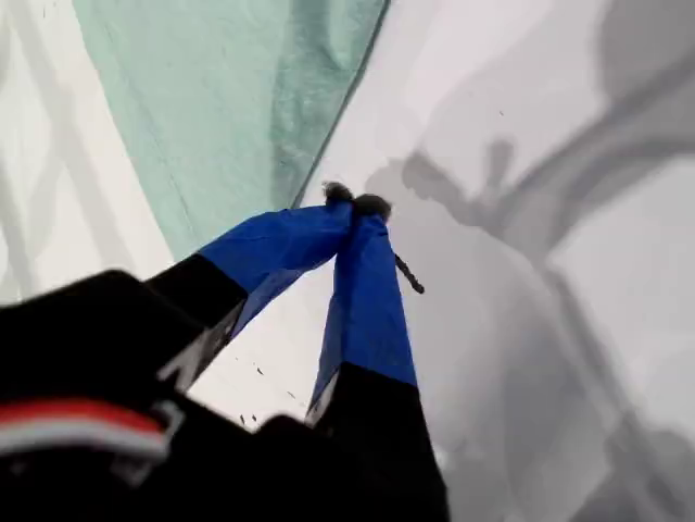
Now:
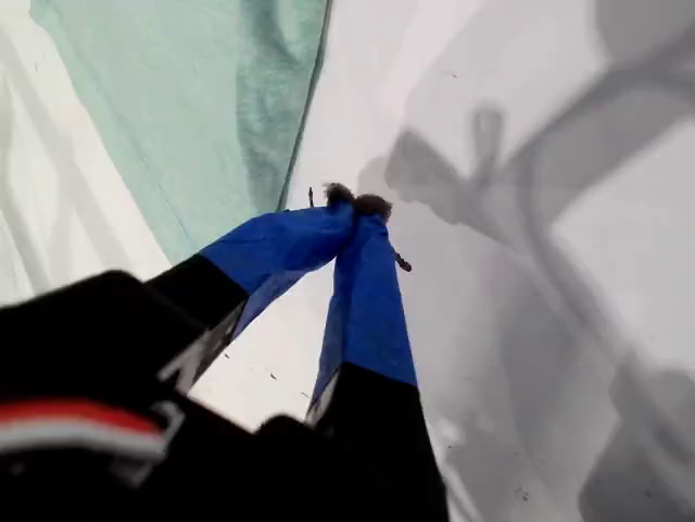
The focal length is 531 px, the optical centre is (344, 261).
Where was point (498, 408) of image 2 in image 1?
[492, 439]
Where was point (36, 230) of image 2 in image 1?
[17, 178]
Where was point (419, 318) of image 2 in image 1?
[426, 341]
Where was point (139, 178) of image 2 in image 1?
[144, 149]
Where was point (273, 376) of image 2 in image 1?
[260, 372]
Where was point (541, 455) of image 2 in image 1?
[527, 489]
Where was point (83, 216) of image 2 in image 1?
[73, 175]
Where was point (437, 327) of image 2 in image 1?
[442, 353]
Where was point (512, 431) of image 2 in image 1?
[502, 463]
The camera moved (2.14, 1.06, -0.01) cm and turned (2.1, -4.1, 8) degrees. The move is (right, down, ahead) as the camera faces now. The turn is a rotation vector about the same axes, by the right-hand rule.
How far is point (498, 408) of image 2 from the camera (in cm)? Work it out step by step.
In image 1: (492, 439)
Lens distortion: small
With the camera's turn undone = (492, 439) rotated by (-2.1, 4.1, -8) degrees = (562, 440)
Shift in x = 562 − 498 = 64 px
Pixels from centre = 562 − 344 = 218 px
Depth = (focal length × move right − pixels from centre × move ahead) ÷ shift = (531 × 2.14 − 218 × (-0.01)) ÷ 64 = (1136.34 − (-2.18)) ÷ 64 = 1138.52 ÷ 64 = 17.8 cm
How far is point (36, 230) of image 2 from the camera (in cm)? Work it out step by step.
In image 1: (17, 178)
Lens distortion: small
With the camera's turn undone = (17, 178) rotated by (-2.1, 4.1, -8) degrees = (62, 242)
Shift in x = 62 − 36 = 26 px
Pixels from centre = 62 − 344 = -282 px
Depth = (focal length × move right − pixels from centre × move ahead) ÷ shift = (531 × 2.14 − (-282) × (-0.01)) ÷ 26 = (1136.34 − 2.82) ÷ 26 = 1133.52 ÷ 26 = 43.6 cm
